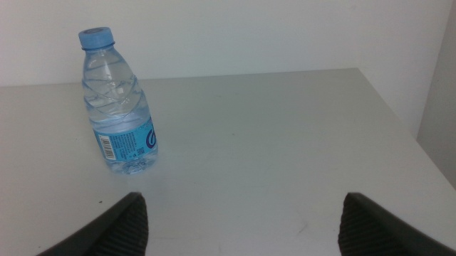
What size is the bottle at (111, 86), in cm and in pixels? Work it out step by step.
True size ≈ 16.6 cm
Opposite edges: (96, 28), (135, 173)
Size in the image = √((135 - 96)² + (173 - 28)²) = 150 px
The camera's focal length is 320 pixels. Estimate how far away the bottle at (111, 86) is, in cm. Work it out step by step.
Distance = focal length · true size / size in the image = 320 · 16.6 / 150 = 35.4 cm
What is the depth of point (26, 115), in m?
0.559
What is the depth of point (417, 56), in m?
0.620
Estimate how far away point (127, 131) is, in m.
0.354
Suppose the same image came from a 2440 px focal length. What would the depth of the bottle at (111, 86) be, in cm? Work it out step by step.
Distance = focal length · true size / size in the image = 2440 · 16.6 / 150 = 270.0 cm
